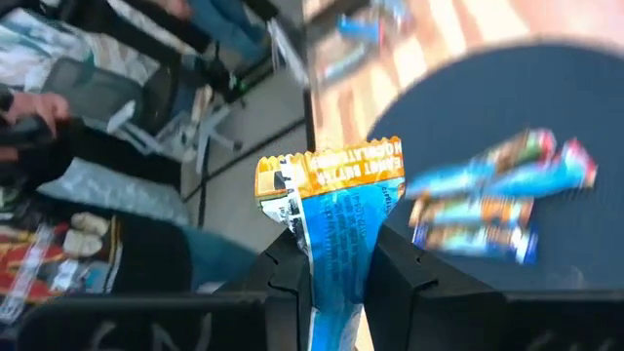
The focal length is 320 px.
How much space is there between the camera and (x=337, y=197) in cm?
8.0

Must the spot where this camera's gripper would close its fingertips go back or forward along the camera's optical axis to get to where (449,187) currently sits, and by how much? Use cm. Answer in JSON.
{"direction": "forward", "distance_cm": 27.2}

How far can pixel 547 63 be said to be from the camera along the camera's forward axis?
38.6 cm

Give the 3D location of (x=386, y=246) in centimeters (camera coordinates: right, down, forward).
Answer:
(1.9, 1.8, 7.9)

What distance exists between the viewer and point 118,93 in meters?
2.17

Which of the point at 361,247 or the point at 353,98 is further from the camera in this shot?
the point at 353,98

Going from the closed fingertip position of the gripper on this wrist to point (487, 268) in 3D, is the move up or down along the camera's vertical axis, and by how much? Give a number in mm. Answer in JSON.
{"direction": "down", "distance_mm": 88}

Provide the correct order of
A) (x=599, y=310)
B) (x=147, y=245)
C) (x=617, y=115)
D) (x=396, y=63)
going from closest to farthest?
(x=599, y=310), (x=617, y=115), (x=396, y=63), (x=147, y=245)

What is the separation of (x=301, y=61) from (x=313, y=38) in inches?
2.92

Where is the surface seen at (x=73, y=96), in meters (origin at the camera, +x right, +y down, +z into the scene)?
(-1.534, -0.500, 2.041)

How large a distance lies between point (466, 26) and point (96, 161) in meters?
2.33

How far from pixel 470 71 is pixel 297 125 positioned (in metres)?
1.58

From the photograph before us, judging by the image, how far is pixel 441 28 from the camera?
51.2 cm

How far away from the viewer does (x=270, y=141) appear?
2.12 metres

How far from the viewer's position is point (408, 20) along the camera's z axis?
555 millimetres

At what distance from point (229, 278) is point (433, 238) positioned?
733 millimetres

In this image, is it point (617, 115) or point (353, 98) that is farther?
point (353, 98)

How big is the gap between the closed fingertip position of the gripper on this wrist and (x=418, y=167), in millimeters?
371

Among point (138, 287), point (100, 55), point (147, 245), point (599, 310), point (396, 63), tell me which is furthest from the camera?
point (100, 55)

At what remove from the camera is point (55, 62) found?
2.03 m

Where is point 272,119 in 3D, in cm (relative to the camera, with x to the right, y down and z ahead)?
(-25.9, -37.1, 219.7)

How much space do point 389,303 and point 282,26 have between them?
69.3cm

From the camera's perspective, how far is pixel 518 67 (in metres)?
0.41

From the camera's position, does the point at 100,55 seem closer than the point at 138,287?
No

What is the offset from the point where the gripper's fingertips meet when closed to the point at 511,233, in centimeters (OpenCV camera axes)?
(20.0, 4.5, 22.1)

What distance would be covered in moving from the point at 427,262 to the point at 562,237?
0.34m

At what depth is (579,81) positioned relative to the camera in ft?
1.17
